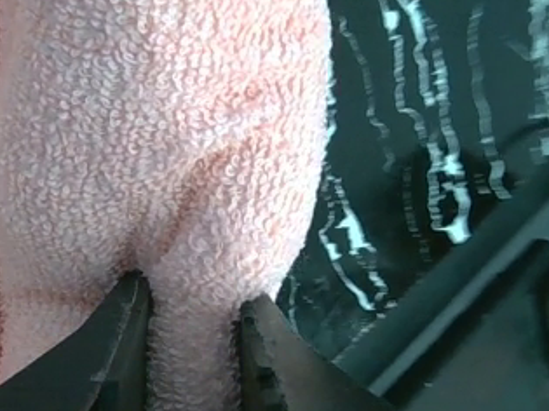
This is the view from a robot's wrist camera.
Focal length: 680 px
The camera is separated from the spot at pixel 173,180 by eleven centimetres.
Measured from the camera, the spot at pixel 535,335 is thirty-five centimetres away.
The depth of the spot at pixel 541,201 is thirty-five centimetres.
The image puts the spot at pixel 394,122 at a depth of twenty-six centimetres.
Of the spot at pixel 412,23 and the spot at pixel 135,98, the camera is closer to the spot at pixel 135,98.
In this image, the depth of the spot at pixel 210,229 is roughly twelve centimetres.
